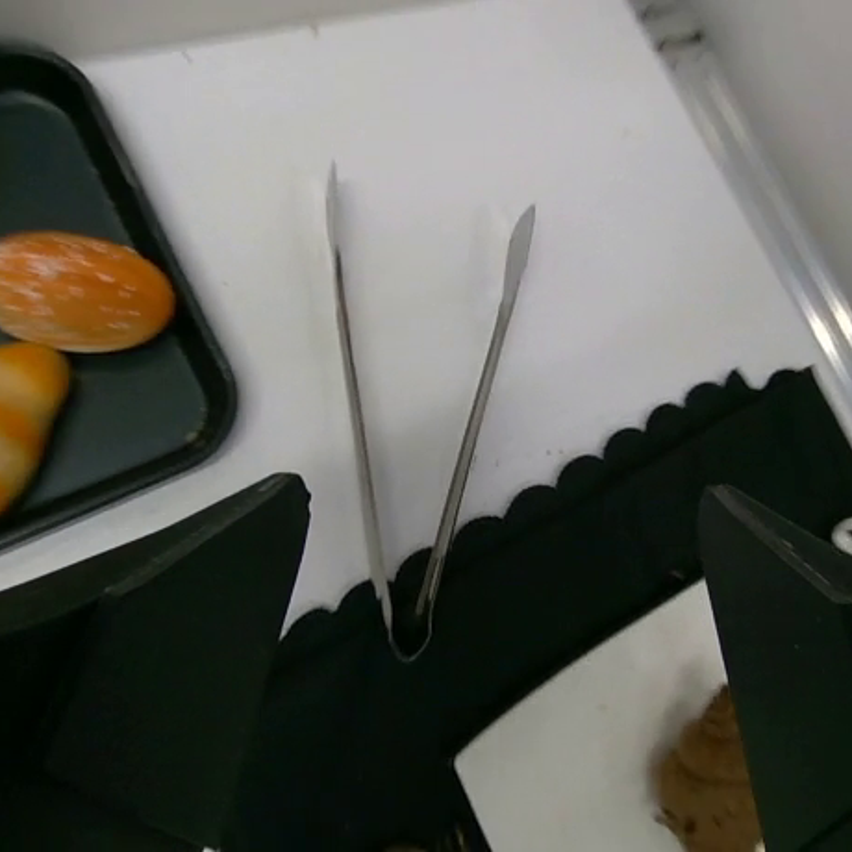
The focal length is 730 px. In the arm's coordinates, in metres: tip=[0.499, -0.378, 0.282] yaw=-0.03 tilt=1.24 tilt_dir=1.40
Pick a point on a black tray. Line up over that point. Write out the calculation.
Black tray: at (36, 162)
Where the gripper would land: (325, 593)
Gap right in the image ~ -0.169 m
Gap up in the image ~ 0.209 m
Image right, in the arm's axes = (cos(yaw), sin(yaw)) = (cos(-0.03), sin(-0.03)) = (1.000, -0.030)
Image up, in the arm's axes = (-sin(yaw), cos(yaw)) = (0.030, 1.000)
Move = gap right * image right + gap up * image up = -0.169 * (1.000, -0.030) + 0.209 * (0.030, 1.000) = (-0.163, 0.214) m
New position = tip + move = (0.499, -0.378) + (-0.163, 0.214) = (0.336, -0.164) m
Distance to move = sqrt((-0.163)**2 + 0.214**2) = 0.269 m
Already lined up (within 0.02 m)? 0.269 >= 0.02, so no
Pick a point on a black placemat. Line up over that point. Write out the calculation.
Black placemat: at (349, 773)
Where the gripper would land: (325, 593)
Gap right in the image ~ 0.019 m
Gap up in the image ~ -0.085 m
Image right, in the arm's axes = (cos(yaw), sin(yaw)) = (cos(-0.03), sin(-0.03)) = (1.000, -0.030)
Image up, in the arm's axes = (-sin(yaw), cos(yaw)) = (0.030, 1.000)
Move = gap right * image right + gap up * image up = 0.019 * (1.000, -0.030) + (-0.085) * (0.030, 1.000) = (0.016, -0.086) m
New position = tip + move = (0.499, -0.378) + (0.016, -0.086) = (0.515, -0.464) m
Distance to move = sqrt(0.016**2 + (-0.086)**2) = 0.087 m
Already lined up (within 0.02 m)? 0.087 >= 0.02, so no
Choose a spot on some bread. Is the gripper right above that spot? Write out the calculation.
Bread: at (60, 291)
Where the gripper would land: (325, 593)
Gap right in the image ~ -0.136 m
Gap up in the image ~ 0.122 m
Image right, in the arm's axes = (cos(yaw), sin(yaw)) = (cos(-0.03), sin(-0.03)) = (1.000, -0.030)
Image up, in the arm's axes = (-sin(yaw), cos(yaw)) = (0.030, 1.000)
Move = gap right * image right + gap up * image up = -0.136 * (1.000, -0.030) + 0.122 * (0.030, 1.000) = (-0.132, 0.126) m
New position = tip + move = (0.499, -0.378) + (-0.132, 0.126) = (0.367, -0.252) m
Distance to move = sqrt((-0.132)**2 + 0.126**2) = 0.182 m
Lined up (within 0.02 m)? 0.182 >= 0.02, so no
